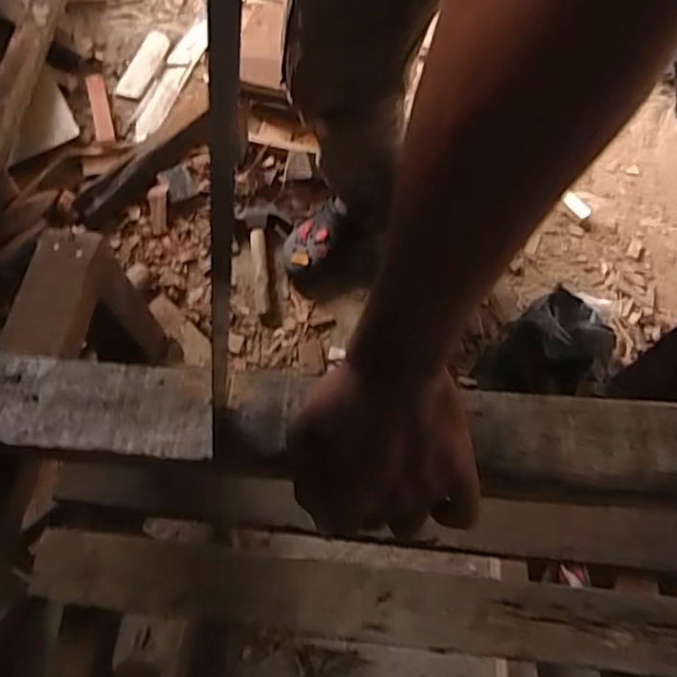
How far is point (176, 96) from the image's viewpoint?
1245 mm

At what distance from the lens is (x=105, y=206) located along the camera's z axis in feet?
3.57

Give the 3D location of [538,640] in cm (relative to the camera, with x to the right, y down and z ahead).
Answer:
(16.3, 24.5, 51.9)

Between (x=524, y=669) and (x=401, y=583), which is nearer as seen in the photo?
(x=401, y=583)

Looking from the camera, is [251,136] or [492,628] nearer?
[492,628]

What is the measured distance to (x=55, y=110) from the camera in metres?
1.17

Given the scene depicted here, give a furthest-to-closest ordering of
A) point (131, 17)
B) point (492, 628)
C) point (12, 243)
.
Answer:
point (131, 17), point (12, 243), point (492, 628)

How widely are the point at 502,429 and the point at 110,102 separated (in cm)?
117.2

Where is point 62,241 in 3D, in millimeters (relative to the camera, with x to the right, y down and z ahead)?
(-219, -78, 464)

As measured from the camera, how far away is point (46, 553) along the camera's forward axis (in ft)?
1.75

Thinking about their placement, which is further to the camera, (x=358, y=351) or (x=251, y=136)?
(x=251, y=136)

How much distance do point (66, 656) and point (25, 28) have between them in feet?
3.88

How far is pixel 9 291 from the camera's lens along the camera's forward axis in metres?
1.02

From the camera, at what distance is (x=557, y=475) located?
0.36 meters

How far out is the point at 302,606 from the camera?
0.53 metres

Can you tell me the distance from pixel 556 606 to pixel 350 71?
20.85 inches

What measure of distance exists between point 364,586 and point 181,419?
26.2 centimetres

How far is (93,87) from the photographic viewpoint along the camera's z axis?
1218 millimetres

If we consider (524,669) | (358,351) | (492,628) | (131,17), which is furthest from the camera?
(131,17)

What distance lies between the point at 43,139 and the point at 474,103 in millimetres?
1171

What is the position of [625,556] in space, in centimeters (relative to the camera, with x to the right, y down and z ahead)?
(25.1, 18.9, 55.3)

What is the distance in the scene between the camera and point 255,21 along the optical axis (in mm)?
1065

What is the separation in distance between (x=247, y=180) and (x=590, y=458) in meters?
0.91
